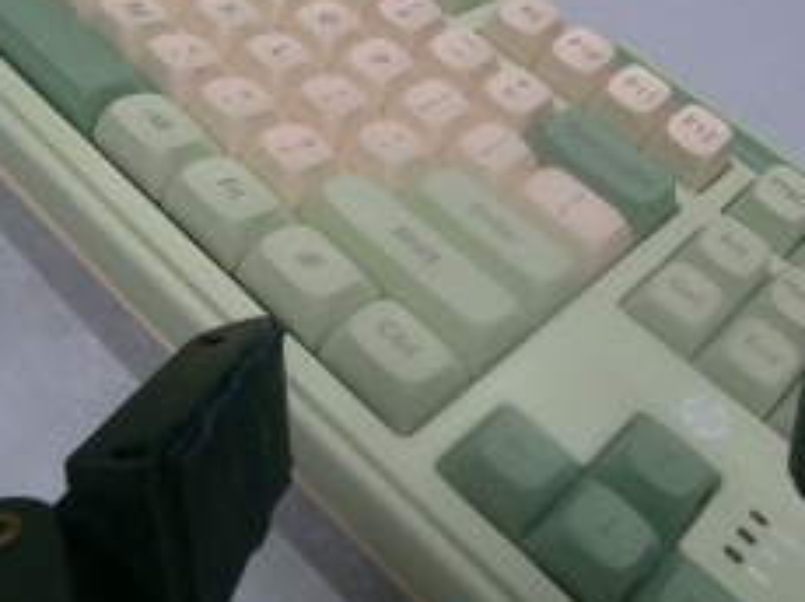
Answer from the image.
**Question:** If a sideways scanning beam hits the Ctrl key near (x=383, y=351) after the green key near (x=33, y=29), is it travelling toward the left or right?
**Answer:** right

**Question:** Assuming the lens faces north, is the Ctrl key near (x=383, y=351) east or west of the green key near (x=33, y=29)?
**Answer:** east

